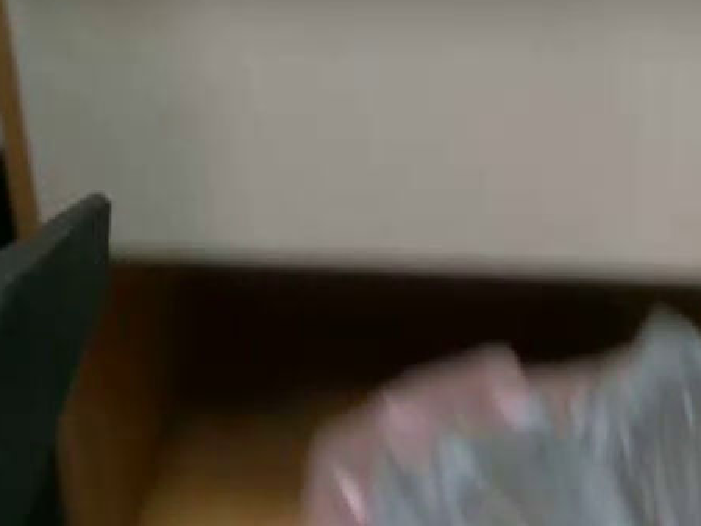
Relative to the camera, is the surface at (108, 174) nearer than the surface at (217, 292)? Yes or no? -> yes
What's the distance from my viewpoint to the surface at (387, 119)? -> 35.2 centimeters
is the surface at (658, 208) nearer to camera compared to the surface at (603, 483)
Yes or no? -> no
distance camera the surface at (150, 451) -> 58.1 centimeters
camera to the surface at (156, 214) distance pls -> 38.1 centimeters
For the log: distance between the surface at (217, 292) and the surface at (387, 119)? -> 41.4 centimeters
